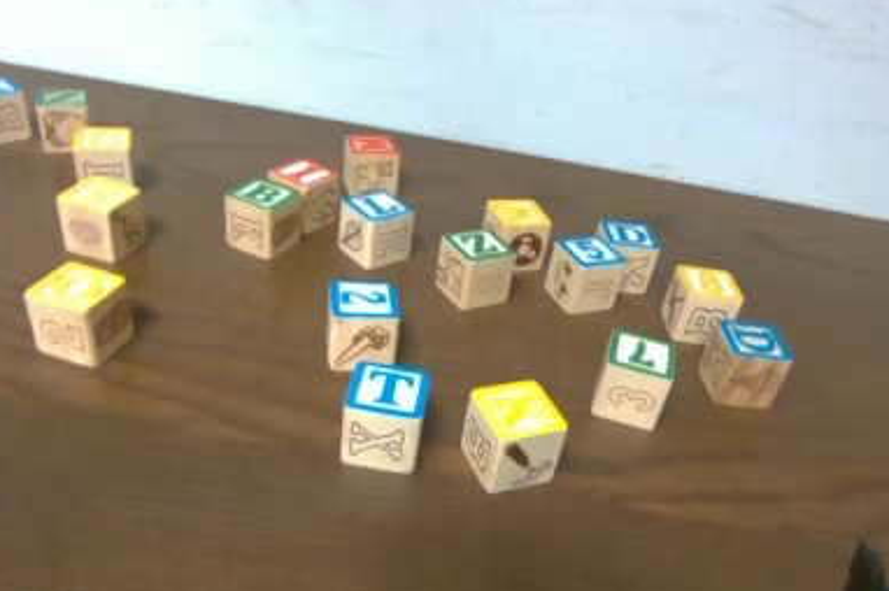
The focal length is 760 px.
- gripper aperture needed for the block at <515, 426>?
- About 1.6in
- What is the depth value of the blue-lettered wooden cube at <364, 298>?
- About 13.1in
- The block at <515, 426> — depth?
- About 11.2in
